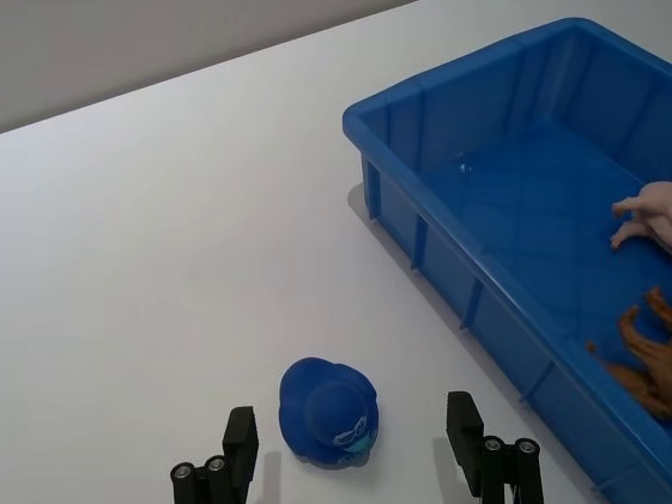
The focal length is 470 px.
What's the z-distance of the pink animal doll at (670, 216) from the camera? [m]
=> About 0.252 meters
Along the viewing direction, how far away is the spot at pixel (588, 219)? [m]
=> About 0.285 meters
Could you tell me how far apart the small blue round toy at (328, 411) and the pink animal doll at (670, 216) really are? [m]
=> About 0.211 meters
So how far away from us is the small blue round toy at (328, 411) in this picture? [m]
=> About 0.188 meters
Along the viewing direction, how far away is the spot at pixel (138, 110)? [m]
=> About 0.385 meters
